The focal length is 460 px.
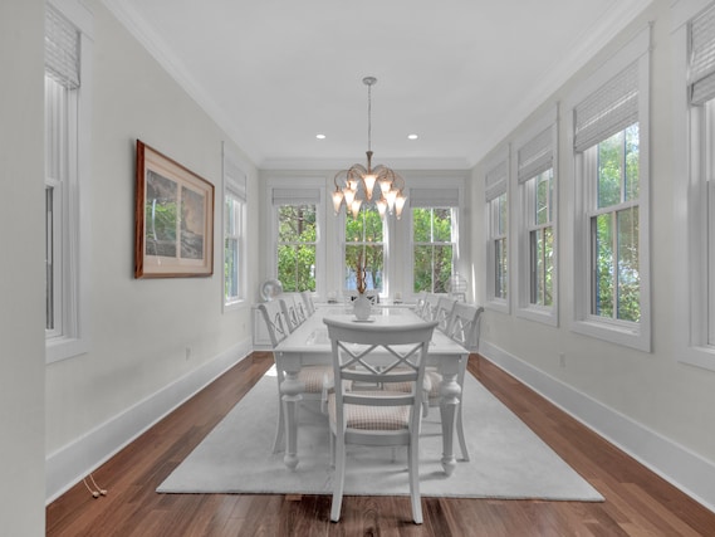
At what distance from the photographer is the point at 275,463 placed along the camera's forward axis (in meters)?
2.62

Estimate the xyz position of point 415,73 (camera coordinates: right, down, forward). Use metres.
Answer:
(0.49, -1.65, 3.89)

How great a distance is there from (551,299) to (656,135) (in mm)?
2071

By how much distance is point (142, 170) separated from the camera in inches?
124

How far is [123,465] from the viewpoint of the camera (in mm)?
2608

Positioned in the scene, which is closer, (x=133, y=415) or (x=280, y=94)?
(x=133, y=415)

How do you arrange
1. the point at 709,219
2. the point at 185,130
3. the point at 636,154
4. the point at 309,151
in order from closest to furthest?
the point at 709,219 < the point at 636,154 < the point at 185,130 < the point at 309,151

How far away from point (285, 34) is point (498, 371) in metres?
4.00

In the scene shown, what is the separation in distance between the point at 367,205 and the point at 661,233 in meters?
4.50

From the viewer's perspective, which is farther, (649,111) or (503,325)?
(503,325)

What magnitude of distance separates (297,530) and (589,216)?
9.94 feet

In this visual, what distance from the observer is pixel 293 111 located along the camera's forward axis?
4.81 metres

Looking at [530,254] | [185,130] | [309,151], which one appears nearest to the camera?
[185,130]

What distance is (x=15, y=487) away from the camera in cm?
102

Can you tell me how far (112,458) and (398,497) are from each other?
173 centimetres

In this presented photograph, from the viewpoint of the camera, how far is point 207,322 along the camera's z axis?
4.63 m

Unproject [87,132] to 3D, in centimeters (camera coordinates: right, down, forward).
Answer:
(-152, -77, 258)

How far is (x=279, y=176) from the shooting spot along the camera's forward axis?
22.5ft

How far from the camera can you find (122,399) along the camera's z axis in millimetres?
2960

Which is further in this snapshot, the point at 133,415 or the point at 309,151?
the point at 309,151

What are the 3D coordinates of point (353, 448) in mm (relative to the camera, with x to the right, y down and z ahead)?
(-24, 1118, 2852)

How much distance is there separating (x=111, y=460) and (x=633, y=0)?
13.7ft

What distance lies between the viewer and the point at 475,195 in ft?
21.7
